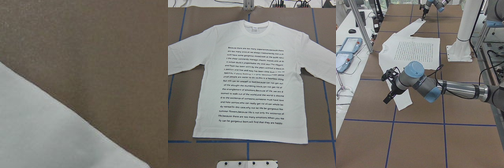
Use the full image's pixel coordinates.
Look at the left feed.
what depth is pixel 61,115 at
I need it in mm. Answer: 175
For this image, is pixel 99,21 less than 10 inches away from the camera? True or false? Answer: True
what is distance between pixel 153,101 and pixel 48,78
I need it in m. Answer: 0.053
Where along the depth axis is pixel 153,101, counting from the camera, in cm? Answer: 19.0
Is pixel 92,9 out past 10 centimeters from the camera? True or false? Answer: True
